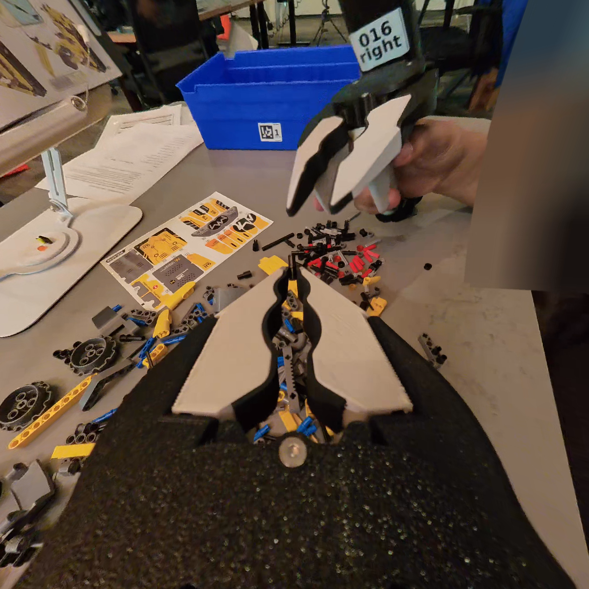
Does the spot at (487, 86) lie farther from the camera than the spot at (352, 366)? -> yes
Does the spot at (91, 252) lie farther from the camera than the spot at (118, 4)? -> no
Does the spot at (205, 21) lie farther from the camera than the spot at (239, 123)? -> yes
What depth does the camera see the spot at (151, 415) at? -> around 6.2 cm
